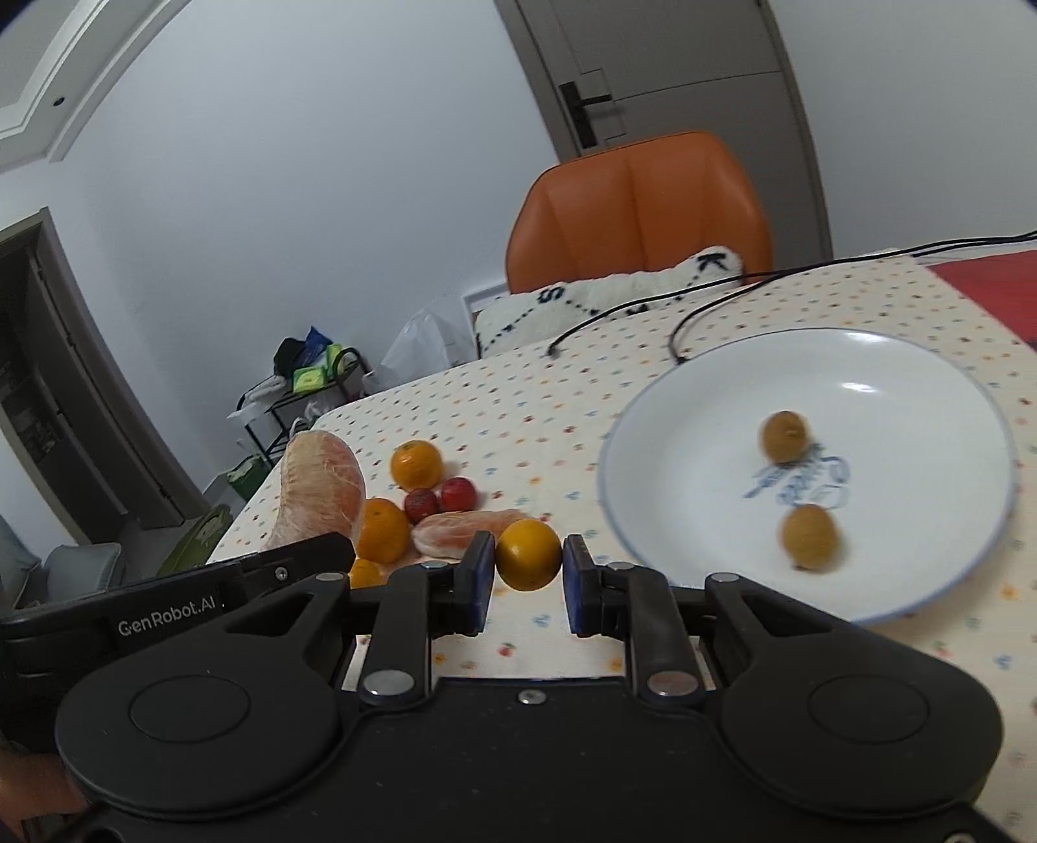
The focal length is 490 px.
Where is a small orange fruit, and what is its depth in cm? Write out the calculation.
Pixel: (415, 466)
Opposite edges: (390, 469), (442, 461)
Span in the image = √((442 - 390)² + (469 - 461)²) = 53 px
Real span ≈ 3.8 cm
Distance = focal length · real span / span in the image = 490 · 3.8 / 53 = 35.1 cm
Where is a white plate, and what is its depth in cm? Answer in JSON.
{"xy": [908, 463], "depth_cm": 18.6}
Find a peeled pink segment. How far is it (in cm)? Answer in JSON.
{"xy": [322, 478], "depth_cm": 19.9}
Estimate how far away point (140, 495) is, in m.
2.239
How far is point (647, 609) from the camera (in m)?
0.081
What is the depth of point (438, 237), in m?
1.603
